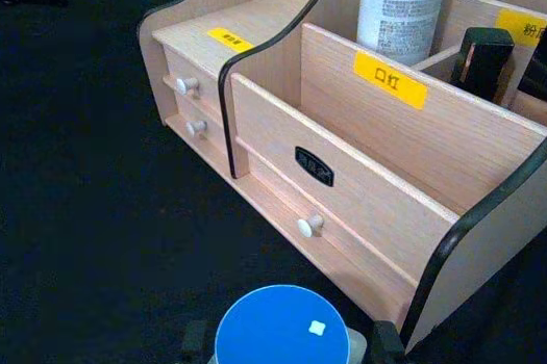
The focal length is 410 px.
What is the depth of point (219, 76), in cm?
24.8
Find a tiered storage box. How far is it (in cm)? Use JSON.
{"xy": [357, 193], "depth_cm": 19.7}
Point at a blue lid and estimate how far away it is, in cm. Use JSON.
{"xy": [283, 347], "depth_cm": 15.9}
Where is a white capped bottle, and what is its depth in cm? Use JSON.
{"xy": [404, 1], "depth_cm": 21.1}
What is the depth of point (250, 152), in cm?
27.0
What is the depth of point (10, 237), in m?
0.282
